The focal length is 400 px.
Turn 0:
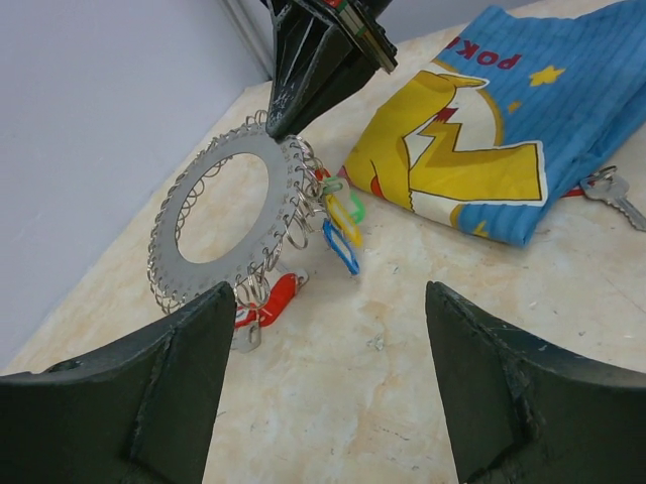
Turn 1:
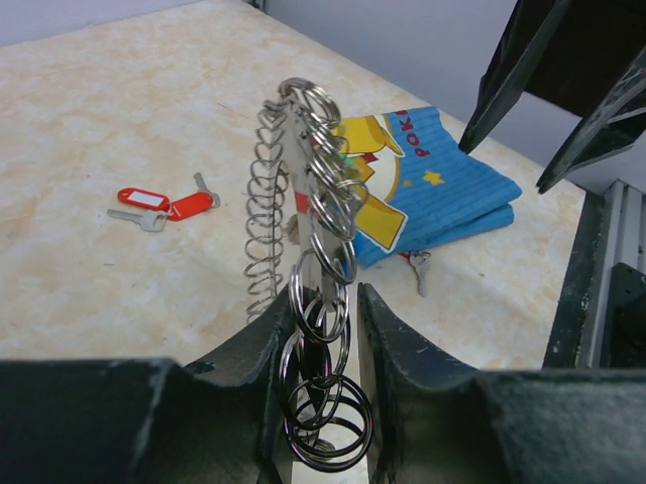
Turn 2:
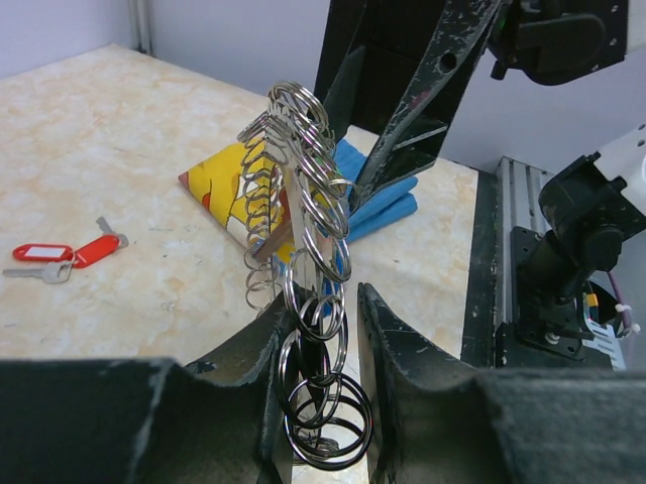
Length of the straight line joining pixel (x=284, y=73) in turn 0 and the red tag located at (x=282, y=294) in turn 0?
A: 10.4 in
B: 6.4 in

B

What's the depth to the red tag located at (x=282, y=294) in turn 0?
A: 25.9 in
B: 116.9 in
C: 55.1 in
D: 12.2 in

D

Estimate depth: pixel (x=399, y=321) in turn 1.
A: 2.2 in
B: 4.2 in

B

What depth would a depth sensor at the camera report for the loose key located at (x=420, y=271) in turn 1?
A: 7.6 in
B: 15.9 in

B

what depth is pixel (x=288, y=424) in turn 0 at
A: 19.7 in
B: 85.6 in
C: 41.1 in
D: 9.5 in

D

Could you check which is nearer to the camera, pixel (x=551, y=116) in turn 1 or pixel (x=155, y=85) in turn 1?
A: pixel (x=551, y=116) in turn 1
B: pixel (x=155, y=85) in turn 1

B

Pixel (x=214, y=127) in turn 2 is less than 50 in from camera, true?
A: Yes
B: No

A

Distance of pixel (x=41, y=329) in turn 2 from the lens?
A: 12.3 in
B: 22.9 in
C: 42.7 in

A

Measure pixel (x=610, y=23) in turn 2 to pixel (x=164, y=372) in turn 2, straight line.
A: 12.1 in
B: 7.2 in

A

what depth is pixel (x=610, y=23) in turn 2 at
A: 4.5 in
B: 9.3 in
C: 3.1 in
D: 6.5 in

B

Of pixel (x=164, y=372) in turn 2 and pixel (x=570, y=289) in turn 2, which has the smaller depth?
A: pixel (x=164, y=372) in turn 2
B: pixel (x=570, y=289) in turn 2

A

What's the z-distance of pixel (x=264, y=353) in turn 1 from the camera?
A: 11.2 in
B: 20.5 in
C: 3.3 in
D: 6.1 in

C

